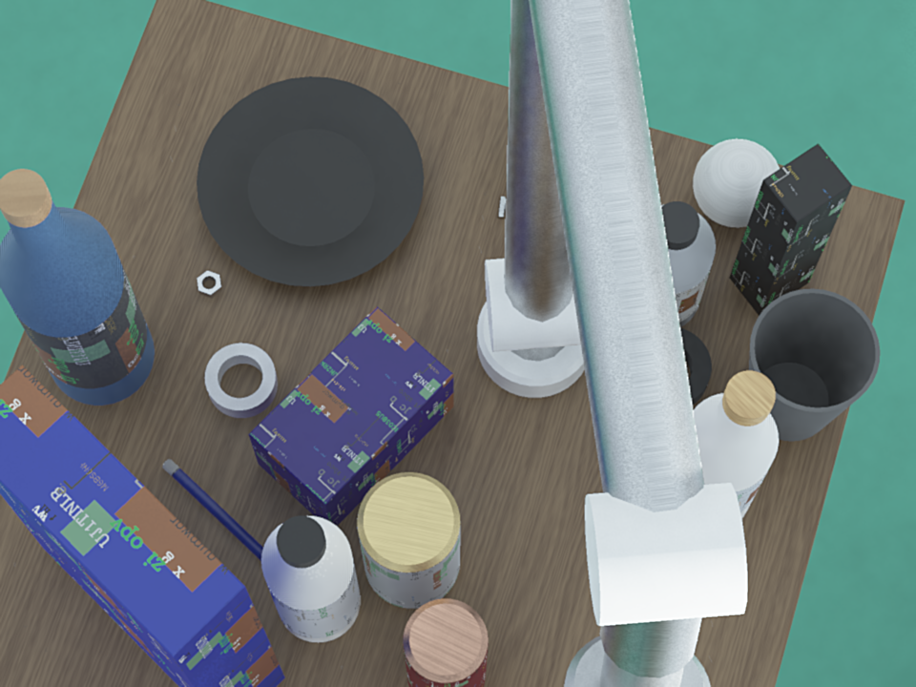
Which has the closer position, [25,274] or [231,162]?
[25,274]

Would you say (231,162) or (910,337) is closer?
(231,162)

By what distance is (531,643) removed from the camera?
1476 millimetres

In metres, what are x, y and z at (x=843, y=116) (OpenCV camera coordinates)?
(0.444, -0.261, 2.483)

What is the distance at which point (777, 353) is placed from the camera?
1518mm

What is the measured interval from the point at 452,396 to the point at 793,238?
26.4 centimetres

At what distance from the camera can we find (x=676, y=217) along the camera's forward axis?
56.21 inches

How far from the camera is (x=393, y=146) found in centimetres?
158.0

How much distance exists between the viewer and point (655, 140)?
1.60m

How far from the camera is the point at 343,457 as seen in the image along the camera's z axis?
143.9 cm

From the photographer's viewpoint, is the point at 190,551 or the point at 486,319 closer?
the point at 190,551

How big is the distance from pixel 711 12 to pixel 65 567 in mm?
1336

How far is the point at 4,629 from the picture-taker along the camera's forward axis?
1479 mm

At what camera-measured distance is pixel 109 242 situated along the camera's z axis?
1.36 metres

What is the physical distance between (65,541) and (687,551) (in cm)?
38.8

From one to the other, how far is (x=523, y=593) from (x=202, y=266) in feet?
1.09

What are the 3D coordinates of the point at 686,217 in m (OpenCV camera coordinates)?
(0.151, -0.084, 1.428)
